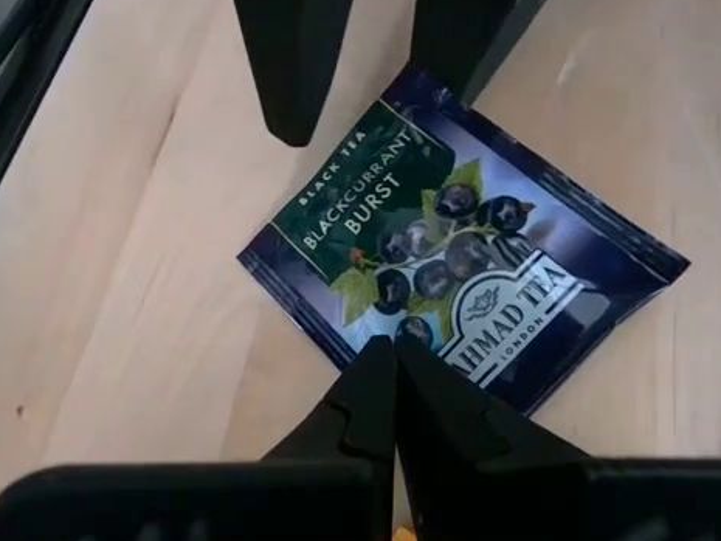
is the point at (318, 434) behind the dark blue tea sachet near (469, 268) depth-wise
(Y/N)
N
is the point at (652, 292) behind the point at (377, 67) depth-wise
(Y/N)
N
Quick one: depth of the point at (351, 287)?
~113 millimetres
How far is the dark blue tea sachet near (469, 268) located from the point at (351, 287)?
~26 millimetres
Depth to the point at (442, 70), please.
~118 millimetres
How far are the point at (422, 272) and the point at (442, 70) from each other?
~48 millimetres
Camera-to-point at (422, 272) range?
~112 millimetres
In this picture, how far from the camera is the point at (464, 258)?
~111 millimetres
